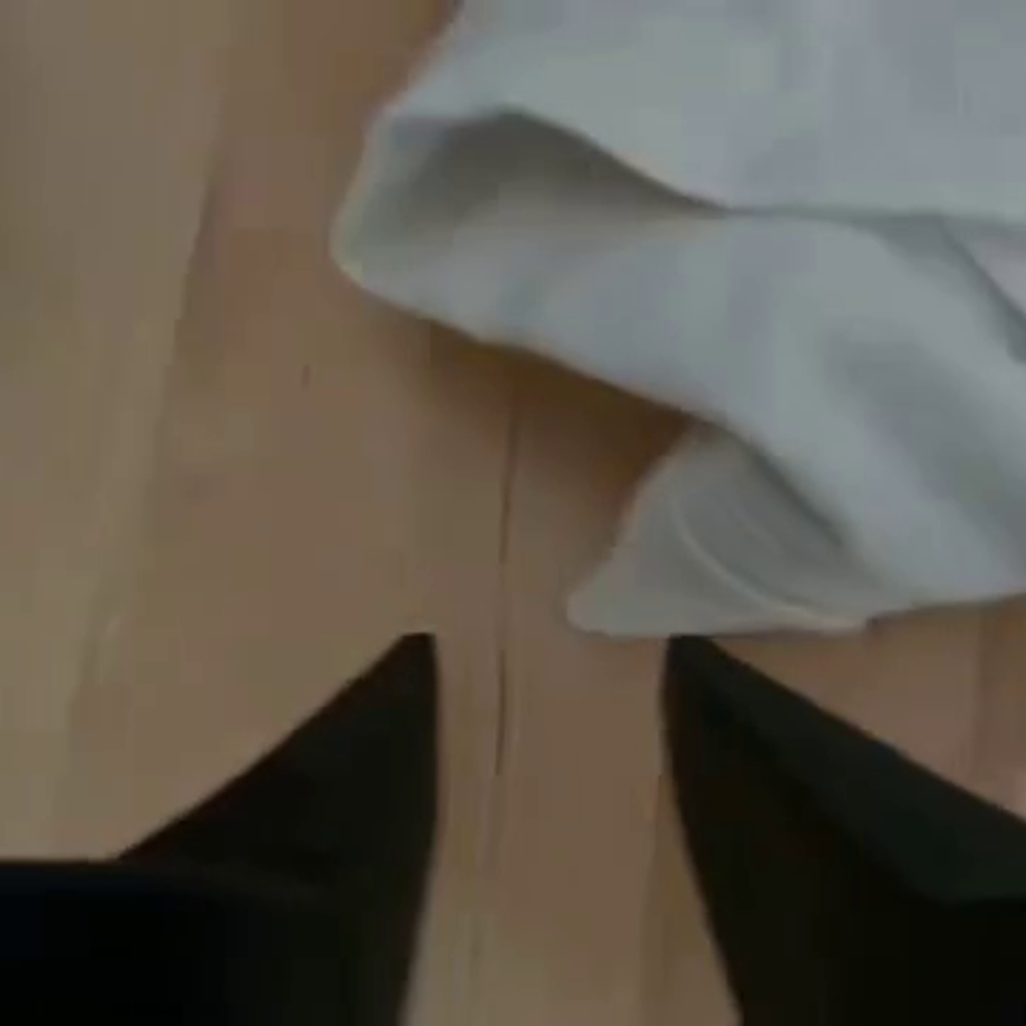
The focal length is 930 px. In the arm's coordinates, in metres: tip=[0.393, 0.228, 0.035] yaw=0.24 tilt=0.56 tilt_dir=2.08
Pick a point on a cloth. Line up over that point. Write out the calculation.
Cloth: at (944, 232)
Going straight down, the gripper lands at: (566, 678)
Error right in the image ≈ 0.050 m
Error up in the image ≈ 0.054 m
Image right, in the arm's axes = (cos(yaw), sin(yaw)) = (cos(0.24), sin(0.24)) = (0.971, 0.238)
Image up, in the arm's axes = (-sin(yaw), cos(yaw)) = (-0.238, 0.971)
Move = error right × image right + error up × image up = 0.050 × (0.971, 0.238) + 0.054 × (-0.238, 0.971) = (0.036, 0.064) m
New position = tip + move = (0.393, 0.228) + (0.036, 0.064) = (0.429, 0.292) m
Length of the move = √(0.036² + 0.064²) = 0.073 m
Lined up to begin with (within 0.02 m)? 0.073 ≥ 0.02, so no
